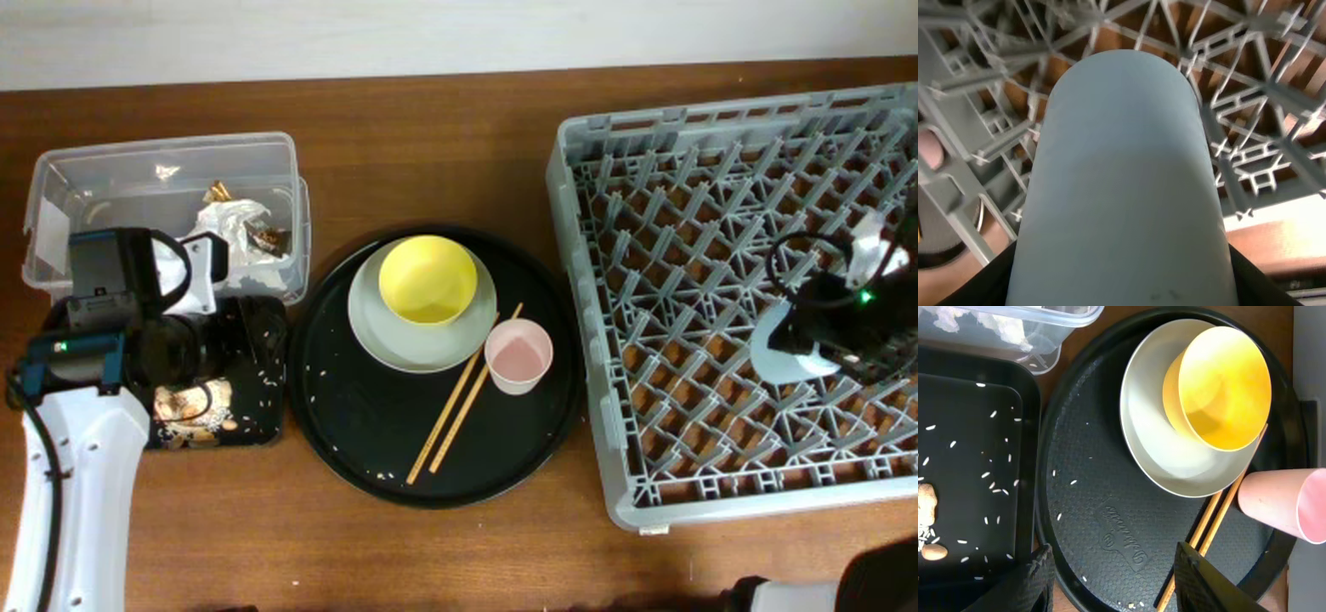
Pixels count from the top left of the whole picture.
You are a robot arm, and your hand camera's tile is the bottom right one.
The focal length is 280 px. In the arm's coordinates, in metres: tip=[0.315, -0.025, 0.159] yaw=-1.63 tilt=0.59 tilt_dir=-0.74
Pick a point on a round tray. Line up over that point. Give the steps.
Round tray: at (1098, 501)
Where the gripper would land: (1044, 495)
Error right in the picture ≈ 0.054 m
Error up in the picture ≈ -0.011 m
Picture right, in the arm's axes = (cos(yaw), sin(yaw)) = (cos(-1.63), sin(-1.63)) = (-0.059, -0.998)
Picture up, in the arm's axes = (-sin(yaw), cos(yaw)) = (0.998, -0.059)
Move = error right × picture right + error up × picture up = 0.054 × (-0.059, -0.998) + (-0.011) × (0.998, -0.059) = (-0.014, -0.053) m
New position = tip + move = (0.315, -0.025) + (-0.014, -0.053) = (0.301, -0.078) m
Length of the move = √((-0.014)² + (-0.053)²) = 0.055 m
Lined up before moving (within 0.02 m)? 0.055 ≥ 0.02, so no
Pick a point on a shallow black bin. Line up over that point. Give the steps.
Shallow black bin: at (971, 416)
Where the gripper would land: (1044, 495)
Error right in the picture ≈ -0.059 m
Error up in the picture ≈ 0.067 m
Picture right, in the arm's axes = (cos(yaw), sin(yaw)) = (cos(-1.63), sin(-1.63)) = (-0.059, -0.998)
Picture up, in the arm's axes = (-sin(yaw), cos(yaw)) = (0.998, -0.059)
Move = error right × picture right + error up × picture up = -0.059 × (-0.059, -0.998) + 0.067 × (0.998, -0.059) = (0.070, 0.055) m
New position = tip + move = (0.315, -0.025) + (0.070, 0.055) = (0.385, 0.030) m
Length of the move = √(0.070² + 0.055²) = 0.089 m
Lined up before moving (within 0.02 m)? 0.089 ≥ 0.02, so no
